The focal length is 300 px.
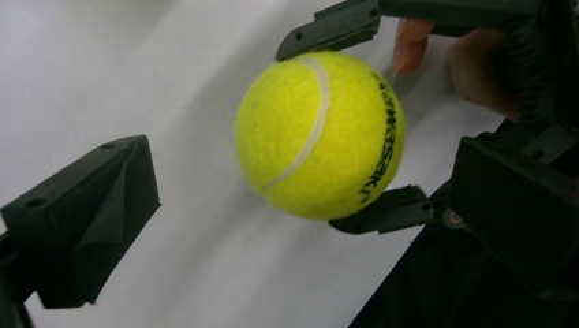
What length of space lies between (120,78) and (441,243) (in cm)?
23.2

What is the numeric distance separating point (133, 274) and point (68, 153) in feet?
0.25

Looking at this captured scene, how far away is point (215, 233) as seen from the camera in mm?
181

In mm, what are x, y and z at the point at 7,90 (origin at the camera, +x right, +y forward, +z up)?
(-146, 152, 38)

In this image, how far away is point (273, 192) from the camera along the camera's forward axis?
107 millimetres

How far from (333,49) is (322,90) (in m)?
0.04

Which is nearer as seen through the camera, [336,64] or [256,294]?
[336,64]

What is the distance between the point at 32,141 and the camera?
15.7cm

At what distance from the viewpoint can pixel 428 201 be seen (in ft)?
0.40

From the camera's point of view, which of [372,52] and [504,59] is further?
[372,52]

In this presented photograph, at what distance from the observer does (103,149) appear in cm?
7.3

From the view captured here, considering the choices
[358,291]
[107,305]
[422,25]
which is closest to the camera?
[422,25]

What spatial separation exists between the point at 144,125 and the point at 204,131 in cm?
3.3

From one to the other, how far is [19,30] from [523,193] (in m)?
0.22

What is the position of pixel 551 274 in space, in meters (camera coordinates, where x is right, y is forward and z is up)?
(0.055, 0.062, -0.023)

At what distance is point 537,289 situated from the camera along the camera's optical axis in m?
0.07

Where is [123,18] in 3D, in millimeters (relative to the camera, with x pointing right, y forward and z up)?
(-90, 159, 79)

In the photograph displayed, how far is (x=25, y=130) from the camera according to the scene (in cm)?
15.6

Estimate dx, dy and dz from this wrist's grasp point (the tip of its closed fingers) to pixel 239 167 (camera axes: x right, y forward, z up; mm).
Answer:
(-35, 72, -7)

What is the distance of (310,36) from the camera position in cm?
11.6

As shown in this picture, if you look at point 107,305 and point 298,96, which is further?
point 107,305

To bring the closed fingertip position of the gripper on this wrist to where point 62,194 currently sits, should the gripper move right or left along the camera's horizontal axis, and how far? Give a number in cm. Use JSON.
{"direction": "left", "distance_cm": 4.7}

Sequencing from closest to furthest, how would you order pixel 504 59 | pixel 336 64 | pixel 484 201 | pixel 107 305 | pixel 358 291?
pixel 484 201
pixel 336 64
pixel 504 59
pixel 107 305
pixel 358 291

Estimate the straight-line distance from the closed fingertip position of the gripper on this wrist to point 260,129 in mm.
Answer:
17

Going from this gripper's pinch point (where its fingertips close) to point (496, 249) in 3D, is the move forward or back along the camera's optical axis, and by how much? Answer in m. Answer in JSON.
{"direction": "back", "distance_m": 0.031}

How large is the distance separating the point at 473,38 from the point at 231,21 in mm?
130

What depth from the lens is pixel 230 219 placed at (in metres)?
0.18
